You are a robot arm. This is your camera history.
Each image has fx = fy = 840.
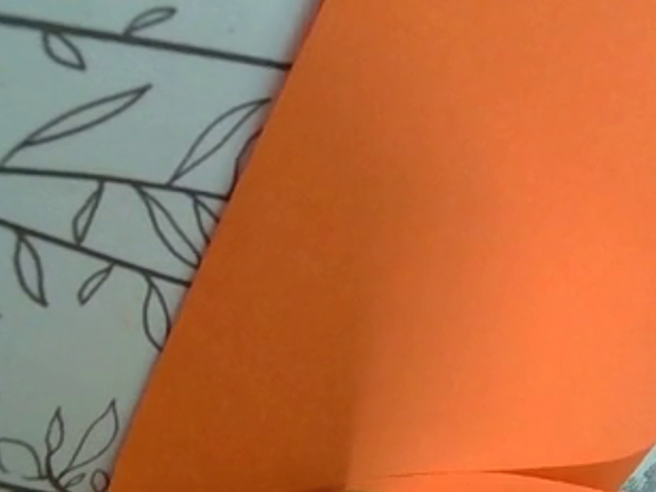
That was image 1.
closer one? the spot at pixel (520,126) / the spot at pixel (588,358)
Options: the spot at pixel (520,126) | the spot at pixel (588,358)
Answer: the spot at pixel (520,126)
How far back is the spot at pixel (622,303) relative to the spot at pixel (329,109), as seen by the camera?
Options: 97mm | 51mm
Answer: 51mm
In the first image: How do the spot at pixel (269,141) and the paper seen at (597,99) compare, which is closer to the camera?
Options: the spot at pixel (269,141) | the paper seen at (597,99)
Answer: the spot at pixel (269,141)
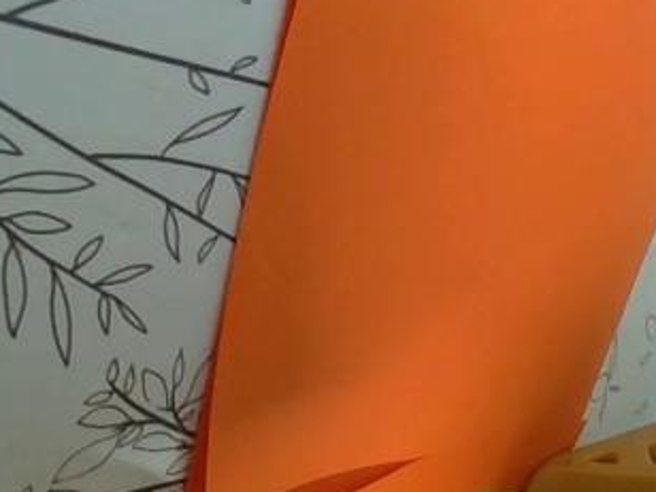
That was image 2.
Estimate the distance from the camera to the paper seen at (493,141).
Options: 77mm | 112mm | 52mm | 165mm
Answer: 112mm
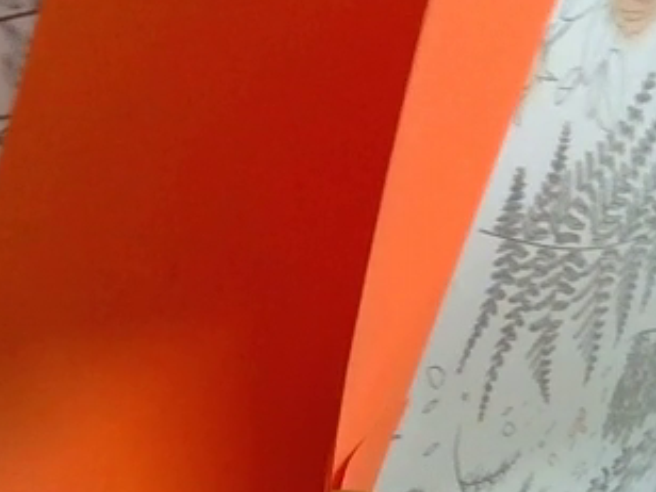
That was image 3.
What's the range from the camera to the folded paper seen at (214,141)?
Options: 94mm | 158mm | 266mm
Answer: 94mm
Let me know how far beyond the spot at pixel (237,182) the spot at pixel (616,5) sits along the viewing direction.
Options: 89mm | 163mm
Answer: 89mm
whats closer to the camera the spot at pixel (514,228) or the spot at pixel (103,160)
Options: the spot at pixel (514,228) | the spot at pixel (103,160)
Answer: the spot at pixel (103,160)
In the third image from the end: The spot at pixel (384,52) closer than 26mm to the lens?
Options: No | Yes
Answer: No
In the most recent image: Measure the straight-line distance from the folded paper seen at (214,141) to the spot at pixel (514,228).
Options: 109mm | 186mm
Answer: 109mm
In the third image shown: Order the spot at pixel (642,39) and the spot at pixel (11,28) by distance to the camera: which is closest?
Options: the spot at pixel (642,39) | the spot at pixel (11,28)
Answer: the spot at pixel (11,28)
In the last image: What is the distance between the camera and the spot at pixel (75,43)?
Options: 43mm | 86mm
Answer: 86mm
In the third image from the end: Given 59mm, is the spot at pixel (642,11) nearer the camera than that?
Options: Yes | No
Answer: No
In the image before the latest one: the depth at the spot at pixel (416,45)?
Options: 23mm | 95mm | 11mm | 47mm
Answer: 95mm
